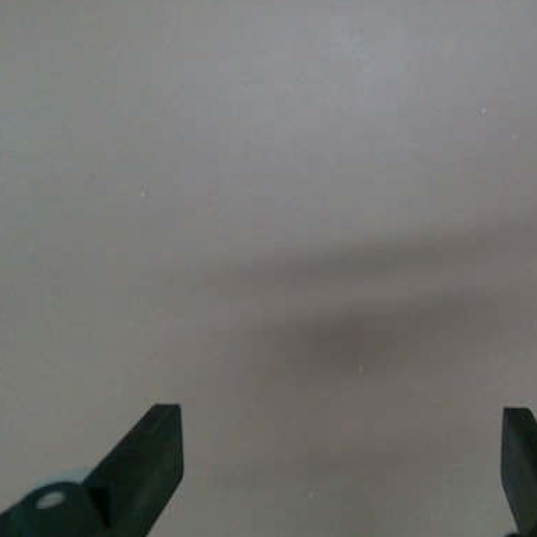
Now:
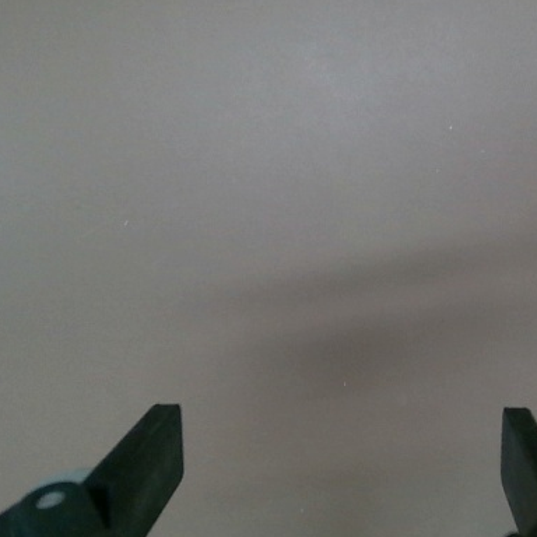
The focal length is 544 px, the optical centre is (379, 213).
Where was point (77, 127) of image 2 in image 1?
[93, 92]
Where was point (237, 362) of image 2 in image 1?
[250, 344]
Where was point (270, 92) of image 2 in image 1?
[298, 65]
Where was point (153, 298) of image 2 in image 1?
[166, 274]
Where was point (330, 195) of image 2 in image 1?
[356, 175]
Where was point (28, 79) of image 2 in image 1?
[43, 38]
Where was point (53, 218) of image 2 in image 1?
[65, 187]
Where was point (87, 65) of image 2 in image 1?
[106, 26]
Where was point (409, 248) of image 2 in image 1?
[434, 233]
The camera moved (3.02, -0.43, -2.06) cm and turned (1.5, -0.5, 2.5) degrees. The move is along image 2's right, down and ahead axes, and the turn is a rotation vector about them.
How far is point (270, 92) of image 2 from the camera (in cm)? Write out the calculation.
Match in image 1: (298, 65)
Lens distortion: small
With the camera's turn undone = (298, 65) rotated by (-1.5, 0.5, -2.5) degrees = (297, 84)
Shift in x = 297 - 270 = 27 px
Pixels from centre = 297 - 379 = -82 px
Depth = (focal length × move right - pixels from centre × move ahead) / shift = (544 × 3.02 - (-82) × (-2.06)) / 27 = (1642.88 - 168.92) / 27 = 1473.96 / 27 = 54.6 cm
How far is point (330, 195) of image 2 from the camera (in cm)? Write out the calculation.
Match in image 1: (356, 175)
Lens distortion: small
With the camera's turn undone = (356, 175) rotated by (-1.5, 0.5, -2.5) degrees = (359, 190)
Shift in x = 359 - 330 = 29 px
Pixels from centre = 359 - 379 = -20 px
Depth = (focal length × move right - pixels from centre × move ahead) / shift = (544 × 3.02 - (-20) × (-2.06)) / 29 = (1642.88 - 41.2) / 29 = 1601.68 / 29 = 55.2 cm
